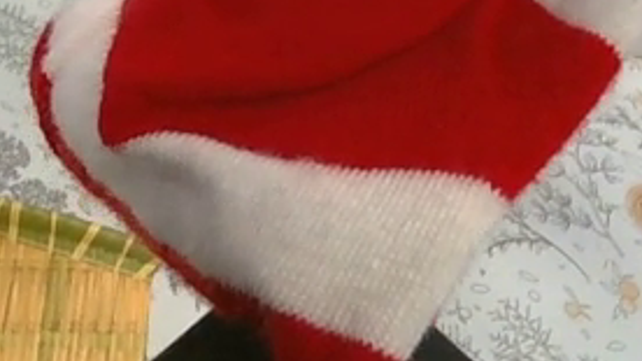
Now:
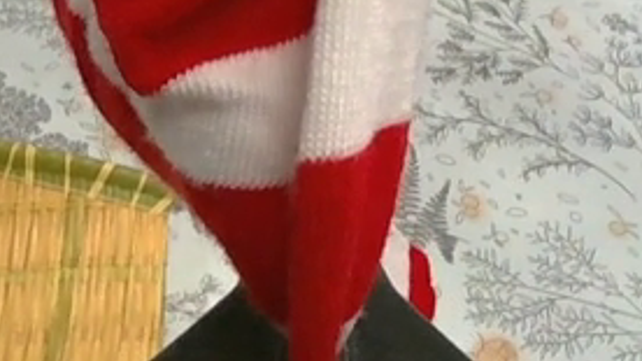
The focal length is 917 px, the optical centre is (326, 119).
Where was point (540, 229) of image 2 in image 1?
[501, 306]
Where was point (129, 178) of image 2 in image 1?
[114, 241]
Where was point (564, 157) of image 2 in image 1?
[526, 234]
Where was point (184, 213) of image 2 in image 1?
[161, 272]
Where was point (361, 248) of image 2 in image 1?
on the gripper
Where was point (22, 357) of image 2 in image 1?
out of view
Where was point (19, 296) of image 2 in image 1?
out of view
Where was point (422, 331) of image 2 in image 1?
on the gripper
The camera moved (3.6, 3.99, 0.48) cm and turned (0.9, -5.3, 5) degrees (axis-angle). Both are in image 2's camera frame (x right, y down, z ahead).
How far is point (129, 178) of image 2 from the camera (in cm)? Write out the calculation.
Same point in image 1: (114, 241)
Lens distortion: small
Corrected for the turn = (114, 241) rotated by (-0.9, 5.3, -5) degrees = (213, 268)
Parallax in y = 268 - 178 = 90 px
Pixels from centre = 268 - 119 = 149 px
Depth = (focal length · move down - pixels from centre · move ahead) / parallax = (917 · 3.99 - 149 · 0.48) / 90 = (3658.83 - 71.52) / 90 = 3587.31 / 90 = 39.9 cm
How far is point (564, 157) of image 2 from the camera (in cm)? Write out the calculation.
Same point in image 1: (526, 234)
Lens distortion: small
Corrected for the turn = (526, 234) rotated by (-0.9, 5.3, -5) degrees = (628, 230)
Parallax in y = 230 - 157 = 73 px
Pixels from centre = 230 - 119 = 111 px
Depth = (focal length · move down - pixels from centre · move ahead) / parallax = (917 · 3.99 - 111 · 0.48) / 73 = (3658.83 - 53.28) / 73 = 3605.55 / 73 = 49.4 cm
